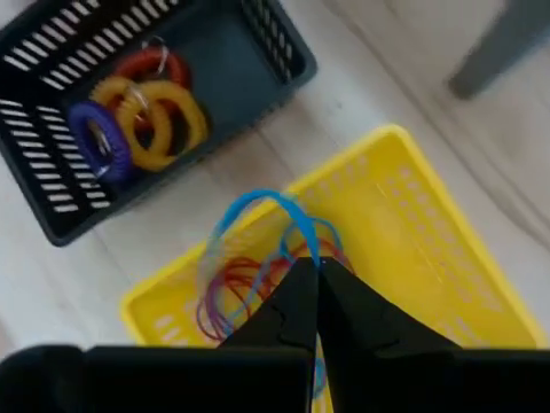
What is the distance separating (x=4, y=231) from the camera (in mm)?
253

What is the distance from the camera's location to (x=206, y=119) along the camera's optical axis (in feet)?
0.742

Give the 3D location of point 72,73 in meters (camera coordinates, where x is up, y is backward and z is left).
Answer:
(0.081, -0.229, 0.124)

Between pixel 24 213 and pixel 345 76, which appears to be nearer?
pixel 345 76

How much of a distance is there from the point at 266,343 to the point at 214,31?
21.3 centimetres

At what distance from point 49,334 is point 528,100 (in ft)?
1.060

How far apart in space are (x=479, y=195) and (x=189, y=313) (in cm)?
17.3

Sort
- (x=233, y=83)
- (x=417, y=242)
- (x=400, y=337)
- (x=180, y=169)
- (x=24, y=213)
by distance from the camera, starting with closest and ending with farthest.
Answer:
1. (x=400, y=337)
2. (x=180, y=169)
3. (x=417, y=242)
4. (x=233, y=83)
5. (x=24, y=213)

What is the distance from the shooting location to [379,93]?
211 millimetres

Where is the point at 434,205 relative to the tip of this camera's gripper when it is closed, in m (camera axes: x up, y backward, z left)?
(0.019, -0.051, -0.057)

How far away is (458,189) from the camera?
0.203 m

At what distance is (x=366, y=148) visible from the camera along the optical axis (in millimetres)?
158

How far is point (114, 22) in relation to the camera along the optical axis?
213 mm

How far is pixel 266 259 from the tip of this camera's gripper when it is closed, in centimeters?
11.0

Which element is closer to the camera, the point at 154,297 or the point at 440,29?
the point at 154,297

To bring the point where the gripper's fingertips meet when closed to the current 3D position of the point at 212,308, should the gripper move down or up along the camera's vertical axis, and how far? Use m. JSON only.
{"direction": "down", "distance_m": 0.041}

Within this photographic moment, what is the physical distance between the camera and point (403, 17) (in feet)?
0.686

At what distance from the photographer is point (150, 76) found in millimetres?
229

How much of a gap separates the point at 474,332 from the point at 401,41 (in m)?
0.161

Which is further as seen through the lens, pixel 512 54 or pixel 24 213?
pixel 24 213

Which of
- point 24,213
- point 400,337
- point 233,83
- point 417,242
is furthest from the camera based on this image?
point 24,213

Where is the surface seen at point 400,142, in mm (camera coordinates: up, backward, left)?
(26, -154, -52)

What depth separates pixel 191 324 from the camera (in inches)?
8.09

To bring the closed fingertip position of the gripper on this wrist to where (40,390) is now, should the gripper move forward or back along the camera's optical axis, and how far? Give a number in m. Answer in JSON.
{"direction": "back", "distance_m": 0.073}

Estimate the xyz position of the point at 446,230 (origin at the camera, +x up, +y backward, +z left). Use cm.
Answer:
(-1.0, -16.4, -7.6)

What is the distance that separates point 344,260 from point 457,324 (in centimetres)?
6.8

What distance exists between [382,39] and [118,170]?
0.165 meters
